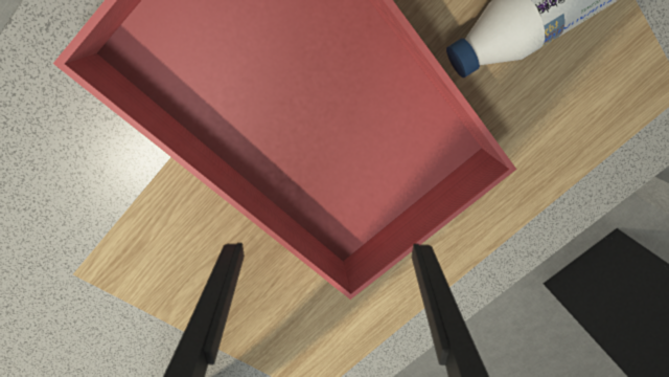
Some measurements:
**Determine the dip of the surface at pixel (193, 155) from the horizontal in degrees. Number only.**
90

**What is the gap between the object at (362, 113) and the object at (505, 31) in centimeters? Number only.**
1.4

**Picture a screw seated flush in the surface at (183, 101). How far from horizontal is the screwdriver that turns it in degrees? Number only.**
90

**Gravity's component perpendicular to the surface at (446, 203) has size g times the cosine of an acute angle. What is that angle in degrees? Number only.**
90

